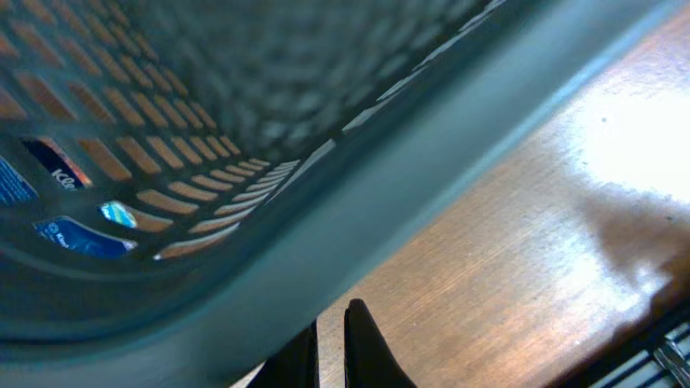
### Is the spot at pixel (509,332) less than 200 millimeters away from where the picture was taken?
no

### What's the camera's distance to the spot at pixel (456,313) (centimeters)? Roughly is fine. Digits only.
35

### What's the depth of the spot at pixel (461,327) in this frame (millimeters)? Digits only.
348

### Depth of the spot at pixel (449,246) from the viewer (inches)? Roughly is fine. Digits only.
13

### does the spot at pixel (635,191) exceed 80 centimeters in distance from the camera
no

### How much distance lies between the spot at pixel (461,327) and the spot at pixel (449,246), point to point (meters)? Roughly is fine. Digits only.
0.08

